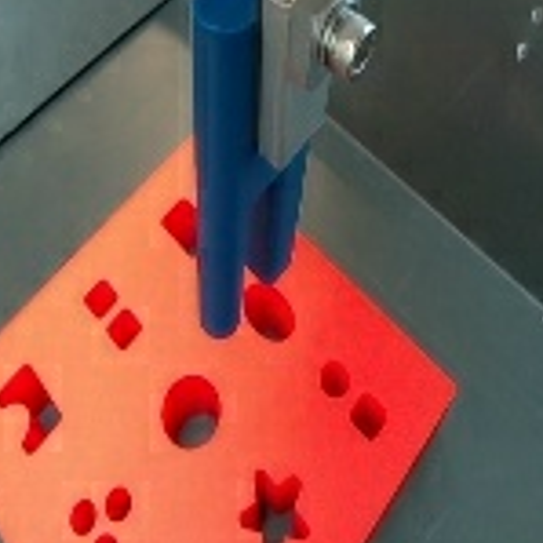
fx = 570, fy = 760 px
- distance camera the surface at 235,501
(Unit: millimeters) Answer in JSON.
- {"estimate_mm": 322}
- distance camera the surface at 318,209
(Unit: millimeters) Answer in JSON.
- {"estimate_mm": 460}
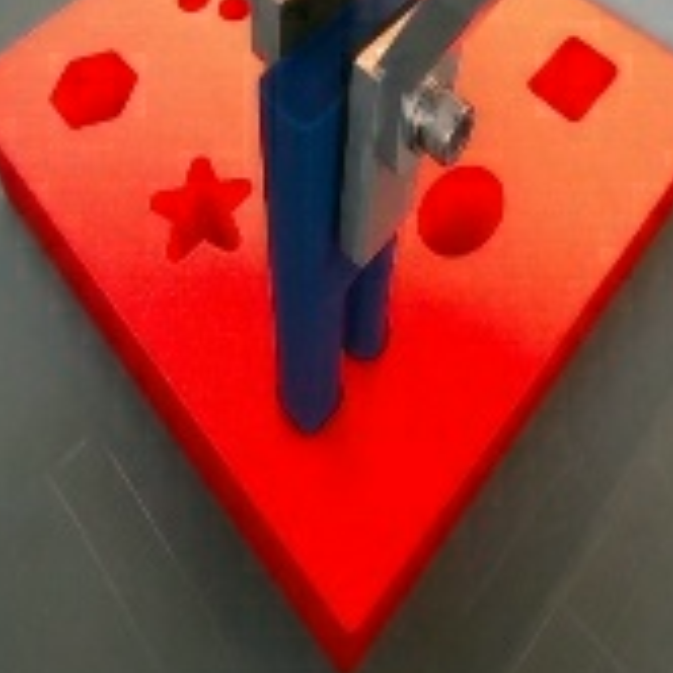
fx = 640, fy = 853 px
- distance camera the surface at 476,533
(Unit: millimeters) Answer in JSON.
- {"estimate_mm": 235}
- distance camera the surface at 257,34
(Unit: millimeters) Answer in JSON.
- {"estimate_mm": 128}
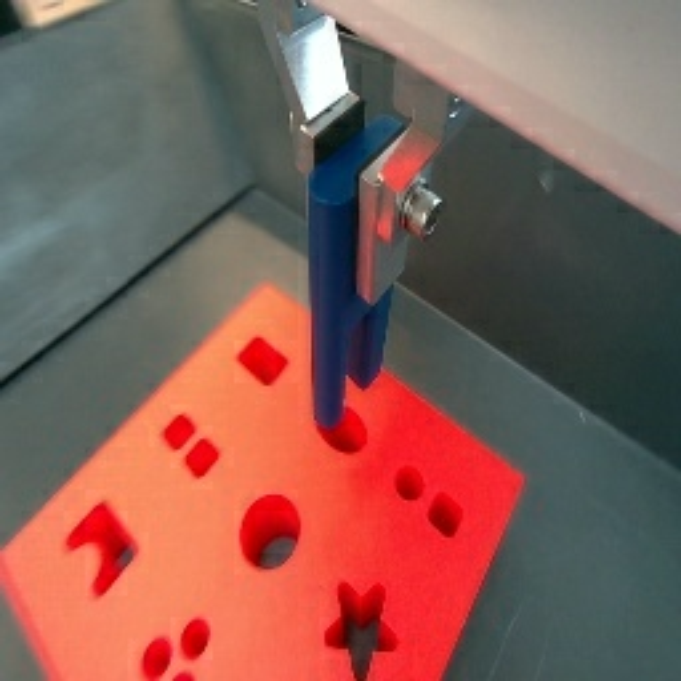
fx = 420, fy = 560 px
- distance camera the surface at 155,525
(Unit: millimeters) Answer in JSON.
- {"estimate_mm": 250}
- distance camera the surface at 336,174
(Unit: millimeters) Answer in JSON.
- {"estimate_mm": 122}
